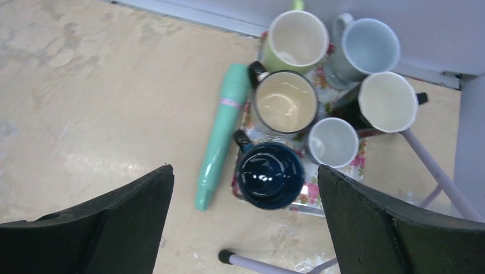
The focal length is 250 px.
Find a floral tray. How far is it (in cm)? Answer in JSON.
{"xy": [307, 204], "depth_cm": 40.8}
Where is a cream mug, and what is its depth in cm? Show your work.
Location: (297, 40)
Endpoints: (266, 68), (319, 19)
Apparent size = sqrt((319 - 266)**2 + (68 - 19)**2) = 72 px
True size ~ 9.7 cm
Depth = focal length * true size / apparent size = 250 * 9.7 / 72 = 33.7 cm
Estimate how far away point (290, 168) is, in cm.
36.2
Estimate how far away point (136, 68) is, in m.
0.412
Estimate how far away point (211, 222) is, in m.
0.394
